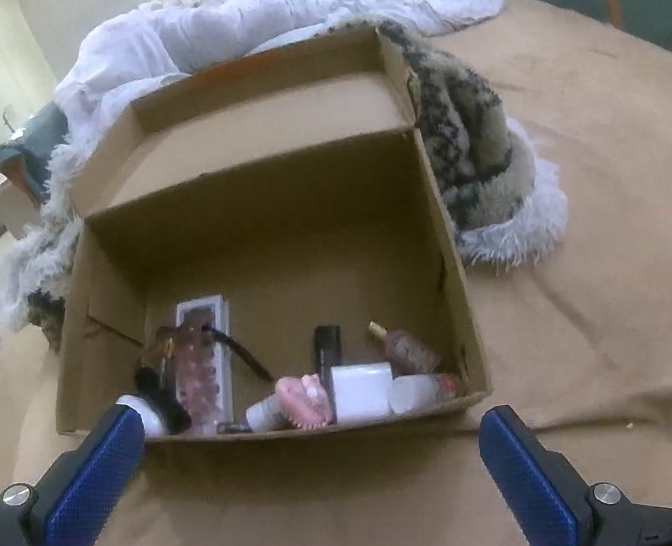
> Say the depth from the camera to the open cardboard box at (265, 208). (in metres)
0.323 metres
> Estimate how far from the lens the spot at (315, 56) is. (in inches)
15.0 inches
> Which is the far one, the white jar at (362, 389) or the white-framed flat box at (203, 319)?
The white-framed flat box
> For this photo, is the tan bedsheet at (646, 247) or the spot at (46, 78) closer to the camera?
The tan bedsheet at (646, 247)
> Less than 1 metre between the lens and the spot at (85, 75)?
Yes
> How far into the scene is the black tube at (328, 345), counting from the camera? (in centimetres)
30.2 centimetres
